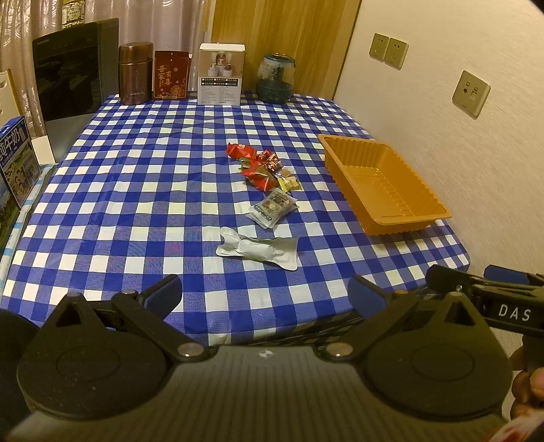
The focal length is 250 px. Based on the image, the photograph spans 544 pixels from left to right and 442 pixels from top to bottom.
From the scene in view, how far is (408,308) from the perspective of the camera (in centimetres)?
7.7

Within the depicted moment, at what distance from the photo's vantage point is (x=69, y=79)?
669mm

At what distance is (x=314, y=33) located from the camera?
2.414ft

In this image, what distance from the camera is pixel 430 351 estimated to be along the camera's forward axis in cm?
4.8

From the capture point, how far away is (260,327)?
0.944ft

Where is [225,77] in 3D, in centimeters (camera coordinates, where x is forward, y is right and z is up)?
(67.6, -11.7, 41.2)

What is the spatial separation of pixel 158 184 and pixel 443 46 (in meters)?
0.747

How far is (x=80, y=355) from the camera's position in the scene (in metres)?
0.047

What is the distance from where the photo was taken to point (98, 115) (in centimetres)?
60.1

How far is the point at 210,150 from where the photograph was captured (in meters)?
0.550

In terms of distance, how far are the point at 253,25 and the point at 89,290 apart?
0.868 metres

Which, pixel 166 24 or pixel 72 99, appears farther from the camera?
pixel 166 24

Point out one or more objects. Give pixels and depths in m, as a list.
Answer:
- grey packet (272, 208): 0.409 m
- table (135, 190): 0.418 m
- small yellow candy (290, 183): 0.482 m
- orange tray (404, 221): 0.372 m
- white packet (259, 249): 0.351 m

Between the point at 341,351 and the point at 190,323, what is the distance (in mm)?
262

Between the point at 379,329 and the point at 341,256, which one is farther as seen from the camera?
the point at 341,256

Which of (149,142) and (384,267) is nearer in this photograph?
(384,267)

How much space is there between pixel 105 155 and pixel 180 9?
132.0 cm

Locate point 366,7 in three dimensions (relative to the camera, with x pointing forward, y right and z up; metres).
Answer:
(0.639, 0.371, 0.758)
